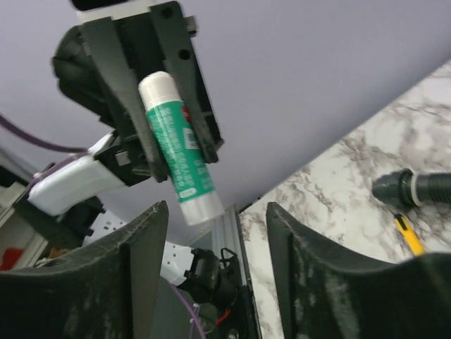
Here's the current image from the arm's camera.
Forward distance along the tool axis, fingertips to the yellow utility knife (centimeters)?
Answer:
13.5cm
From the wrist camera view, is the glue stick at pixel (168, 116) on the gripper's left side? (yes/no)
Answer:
yes
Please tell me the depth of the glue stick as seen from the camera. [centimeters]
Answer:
13.1cm
